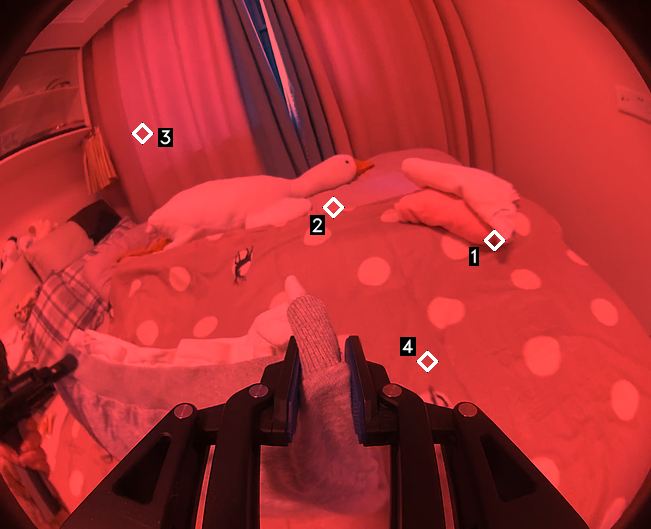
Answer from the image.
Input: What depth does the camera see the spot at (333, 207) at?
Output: 74.0cm
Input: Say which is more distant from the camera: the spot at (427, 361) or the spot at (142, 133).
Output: the spot at (142, 133)
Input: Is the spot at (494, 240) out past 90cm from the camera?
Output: no
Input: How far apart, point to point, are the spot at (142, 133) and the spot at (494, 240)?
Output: 178.2cm
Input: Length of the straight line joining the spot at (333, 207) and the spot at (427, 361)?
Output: 54.8cm
